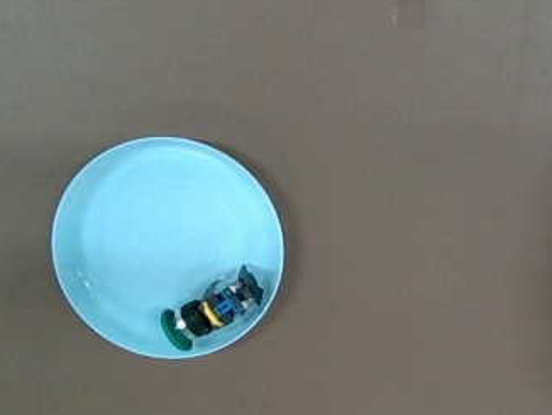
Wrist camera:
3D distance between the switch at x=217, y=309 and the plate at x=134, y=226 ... 10.0 centimeters
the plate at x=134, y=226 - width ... 18.5 centimeters
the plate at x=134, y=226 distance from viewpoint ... 53.7 centimeters
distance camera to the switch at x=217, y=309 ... 51.5 centimeters
